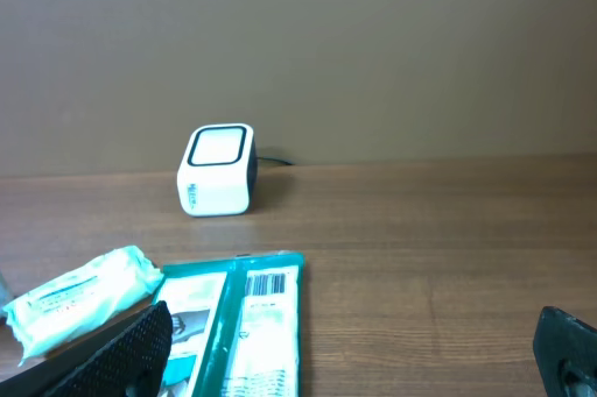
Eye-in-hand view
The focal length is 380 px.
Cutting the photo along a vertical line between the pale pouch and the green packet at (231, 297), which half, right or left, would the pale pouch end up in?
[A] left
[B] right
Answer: [A]
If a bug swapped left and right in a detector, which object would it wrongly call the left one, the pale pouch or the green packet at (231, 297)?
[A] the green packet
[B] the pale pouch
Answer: [A]
